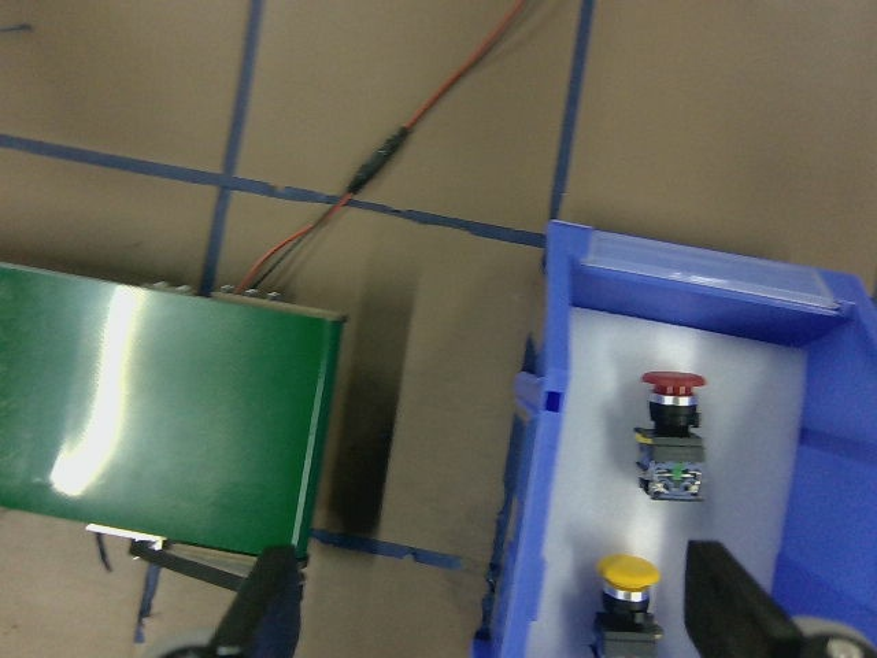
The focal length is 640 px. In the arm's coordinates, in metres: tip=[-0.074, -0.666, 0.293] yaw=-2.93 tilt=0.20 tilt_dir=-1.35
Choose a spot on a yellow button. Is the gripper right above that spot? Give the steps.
Yellow button: pixel (625, 572)
Spot straight below the gripper: (462, 446)
Error right in the picture ≈ 0.099 m
Error up in the picture ≈ -0.074 m
Picture right, in the arm's axes = (cos(yaw), sin(yaw)) = (cos(-2.93), sin(-2.93)) = (-0.978, -0.210)
Picture up, in the arm's axes = (-sin(yaw), cos(yaw)) = (0.210, -0.978)
Move = error right × picture right + error up × picture up = 0.099 × (-0.978, -0.210) + (-0.074) × (0.210, -0.978) = (-0.112, 0.052) m
Target = tip + move = (-0.074, -0.666) + (-0.112, 0.052) = (-0.186, -0.614) m
Length of the move = √((-0.112)² + 0.052²) = 0.123 m
Lined up (within 0.02 m)? 0.123 ≥ 0.02, so no
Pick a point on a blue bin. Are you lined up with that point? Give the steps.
Blue bin: pixel (820, 311)
Spot straight below the gripper: (462, 446)
Error right in the picture ≈ 0.220 m
Error up in the picture ≈ 0.084 m
Picture right, in the arm's axes = (cos(yaw), sin(yaw)) = (cos(-2.93), sin(-2.93)) = (-0.978, -0.210)
Picture up, in the arm's axes = (-sin(yaw), cos(yaw)) = (0.210, -0.978)
Move = error right × picture right + error up × picture up = 0.220 × (-0.978, -0.210) + 0.084 × (0.210, -0.978) = (-0.198, -0.128) m
Target = tip + move = (-0.074, -0.666) + (-0.198, -0.128) = (-0.272, -0.794) m
Length of the move = √((-0.198)² + (-0.128)²) = 0.236 m
Lined up (within 0.02 m)? 0.236 ≥ 0.02, so no
